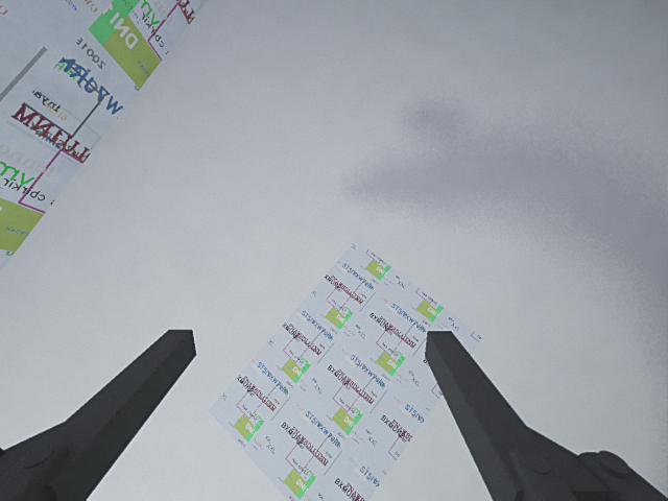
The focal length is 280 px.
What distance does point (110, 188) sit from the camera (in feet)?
1.48

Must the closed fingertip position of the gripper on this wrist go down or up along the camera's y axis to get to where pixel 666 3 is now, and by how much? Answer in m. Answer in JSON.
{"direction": "up", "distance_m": 0.476}

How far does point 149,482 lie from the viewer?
0.33 meters

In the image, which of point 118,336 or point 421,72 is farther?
point 421,72

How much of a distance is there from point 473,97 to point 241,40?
0.44 meters

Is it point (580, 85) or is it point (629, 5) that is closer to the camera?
point (580, 85)

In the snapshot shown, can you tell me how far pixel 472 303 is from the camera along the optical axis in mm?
370

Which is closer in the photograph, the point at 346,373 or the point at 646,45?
the point at 346,373

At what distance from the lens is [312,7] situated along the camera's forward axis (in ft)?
1.77

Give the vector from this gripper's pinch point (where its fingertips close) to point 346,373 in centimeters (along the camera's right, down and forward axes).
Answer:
(2.5, 12.2, 24.9)

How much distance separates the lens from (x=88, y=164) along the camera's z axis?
1.535ft

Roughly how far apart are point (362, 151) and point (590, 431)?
464 mm

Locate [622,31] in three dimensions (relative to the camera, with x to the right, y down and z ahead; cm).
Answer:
(50.3, -38.1, 48.1)

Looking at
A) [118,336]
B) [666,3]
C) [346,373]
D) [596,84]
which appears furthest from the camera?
[666,3]

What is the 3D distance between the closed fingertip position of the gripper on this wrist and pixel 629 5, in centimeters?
81.9

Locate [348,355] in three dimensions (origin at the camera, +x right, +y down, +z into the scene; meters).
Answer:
(0.018, 0.137, 0.360)

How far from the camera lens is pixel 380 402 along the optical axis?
343mm

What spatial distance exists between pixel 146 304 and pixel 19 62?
351mm

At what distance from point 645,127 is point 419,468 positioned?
59.5 centimetres

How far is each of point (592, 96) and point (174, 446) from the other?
31.36 inches

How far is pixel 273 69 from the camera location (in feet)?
1.65

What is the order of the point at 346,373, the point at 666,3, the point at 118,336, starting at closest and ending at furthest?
the point at 346,373 → the point at 118,336 → the point at 666,3

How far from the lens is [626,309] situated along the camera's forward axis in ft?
1.17

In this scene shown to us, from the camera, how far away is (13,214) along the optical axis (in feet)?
1.34

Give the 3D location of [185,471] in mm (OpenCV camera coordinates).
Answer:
(-180, 268, 335)

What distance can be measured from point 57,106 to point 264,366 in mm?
487

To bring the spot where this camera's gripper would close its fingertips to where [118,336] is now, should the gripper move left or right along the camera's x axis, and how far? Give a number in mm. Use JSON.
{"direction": "left", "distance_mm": 291}
